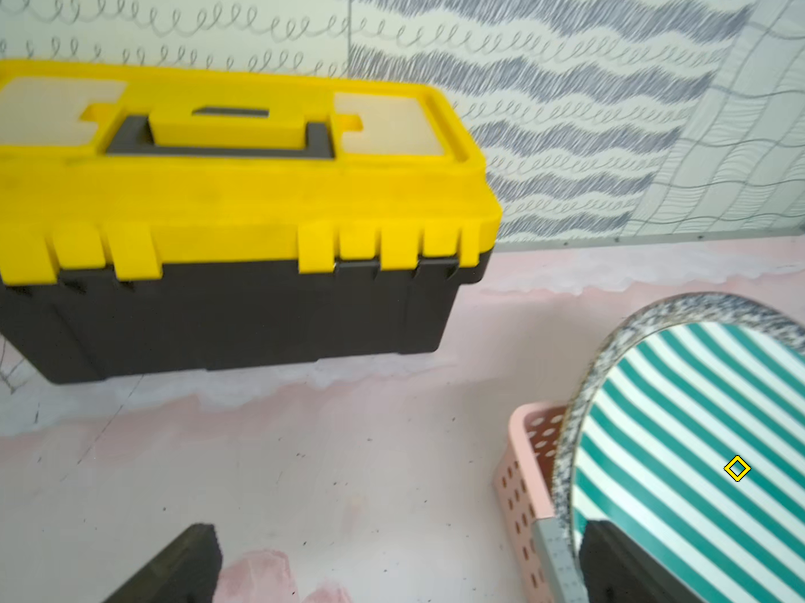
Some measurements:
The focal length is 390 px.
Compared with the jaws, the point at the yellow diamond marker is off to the right.
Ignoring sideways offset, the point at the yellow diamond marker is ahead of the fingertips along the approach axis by 4.8 inches.
